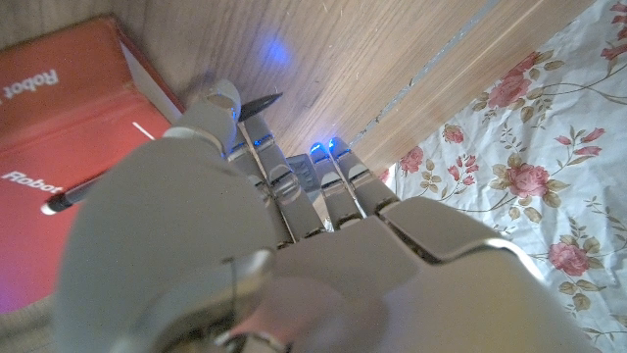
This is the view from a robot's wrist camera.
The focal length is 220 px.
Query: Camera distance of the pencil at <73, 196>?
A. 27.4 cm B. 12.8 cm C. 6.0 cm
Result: B. 12.8 cm
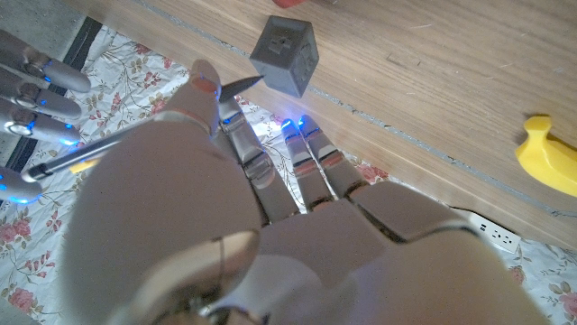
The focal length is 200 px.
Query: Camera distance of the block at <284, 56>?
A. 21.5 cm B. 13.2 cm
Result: A. 21.5 cm
